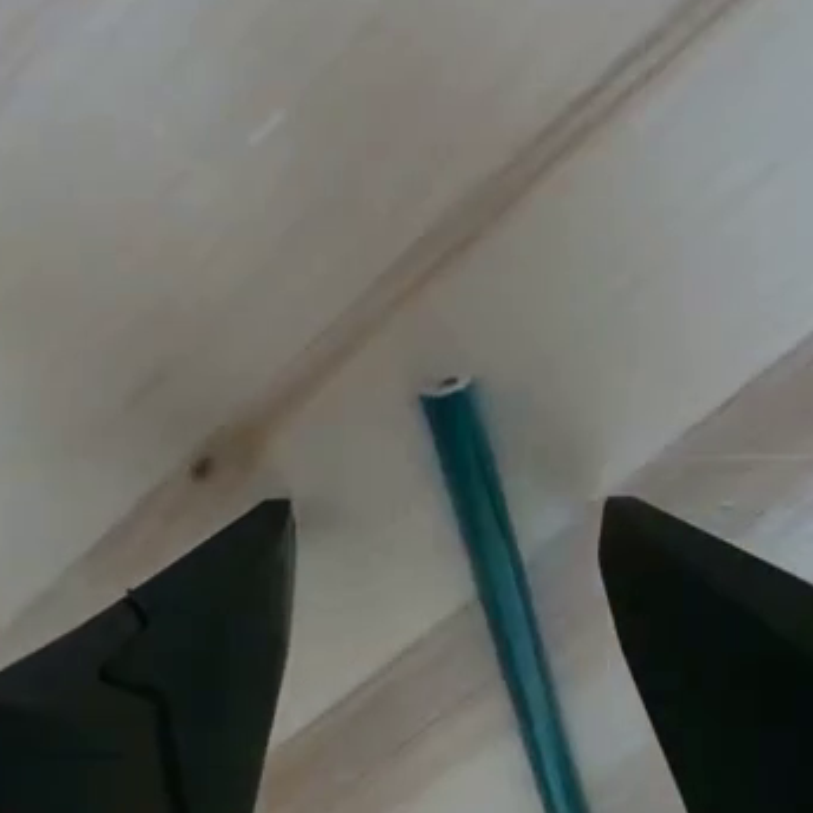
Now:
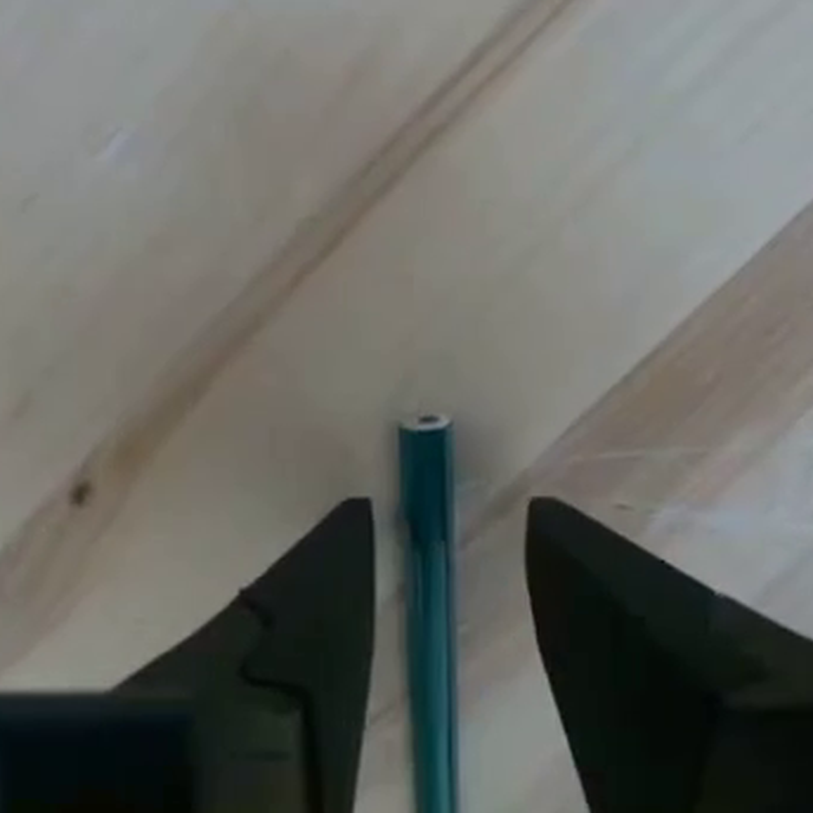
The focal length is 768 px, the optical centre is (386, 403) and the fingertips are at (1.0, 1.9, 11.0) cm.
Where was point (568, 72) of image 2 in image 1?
[722, 78]
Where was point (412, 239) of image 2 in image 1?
[544, 243]
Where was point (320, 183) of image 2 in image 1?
[457, 183]
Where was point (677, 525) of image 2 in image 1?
[784, 528]
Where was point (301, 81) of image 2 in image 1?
[447, 80]
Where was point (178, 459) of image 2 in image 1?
[297, 443]
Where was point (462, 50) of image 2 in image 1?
[614, 54]
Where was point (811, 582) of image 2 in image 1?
out of view
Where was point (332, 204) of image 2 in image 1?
[467, 204]
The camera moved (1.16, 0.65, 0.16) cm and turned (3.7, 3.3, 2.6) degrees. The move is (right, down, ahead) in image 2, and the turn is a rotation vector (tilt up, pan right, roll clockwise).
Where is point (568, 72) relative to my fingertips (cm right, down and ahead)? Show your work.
Match in image 1: (722, 78)
Lens distortion: small
Corrected for the turn = (722, 78) rotated by (-3.7, -3.3, -2.6) degrees = (650, 128)
Shift in x = 650 - 568 = 82 px
Pixels from centre = 650 - 386 = 264 px
Depth = (focal length × move right - pixels from centre × move ahead) / shift = (768 × 1.16 - 264 × 0.16) / 82 = (890.88 - 42.24) / 82 = 848.64 / 82 = 10.3 cm
Right of the camera = (x - centre x) × depth / focal length = (568 - 386) × 10.3 / 768 = 2.4 cm
Down from the camera = (y - centre y) × depth / focal length = (72 - 403) × 10.3 / 768 = -4.4 cm
From the fingertips = (right, down, depth) - fingertips = (2.4, -4.4, 10.3) - (1.0, 1.9, 11.0) = (1.4, -6.3, -0.7) cm
Between the fingers? no
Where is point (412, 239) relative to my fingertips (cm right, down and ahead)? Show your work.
Match in image 1: (544, 243)
Lens distortion: small
Corrected for the turn = (544, 243) rotated by (-3.7, -3.3, -2.6) degrees = (491, 290)
Shift in x = 491 - 412 = 79 px
Pixels from centre = 491 - 386 = 105 px
Depth = (focal length × move right - pixels from centre × move ahead) / shift = (768 × 1.16 - 105 × 0.16) / 79 = (890.88 - 16.8) / 79 = 874.08 / 79 = 11.1 cm
Right of the camera = (x - centre x) × depth / focal length = (412 - 386) × 11.1 / 768 = 0.4 cm
Down from the camera = (y - centre y) × depth / focal length = (239 - 403) × 11.1 / 768 = -2.4 cm
From the fingertips = (right, down, depth) - fingertips = (0.4, -2.4, 11.1) - (1.0, 1.9, 11.0) = (-0.6, -4.3, 0.1) cm
Between the fingers? no
